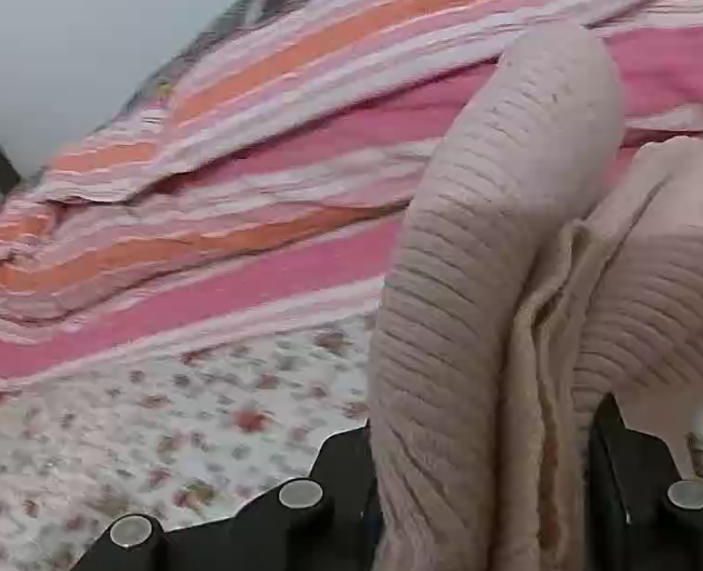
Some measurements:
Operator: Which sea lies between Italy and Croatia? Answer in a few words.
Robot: The Adriatic Sea
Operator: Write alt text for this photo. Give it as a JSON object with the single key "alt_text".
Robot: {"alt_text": "A black gripper holds a pale pink ribbed knit item above a floral cloth, with a pink, orange and white striped cloth behind it."}
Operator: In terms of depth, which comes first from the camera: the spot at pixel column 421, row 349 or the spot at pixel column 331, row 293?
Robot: The spot at pixel column 421, row 349.
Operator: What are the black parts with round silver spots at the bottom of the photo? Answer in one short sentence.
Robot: They are the jaws of a gripper.
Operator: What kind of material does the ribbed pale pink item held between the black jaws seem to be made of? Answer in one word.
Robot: Fabric
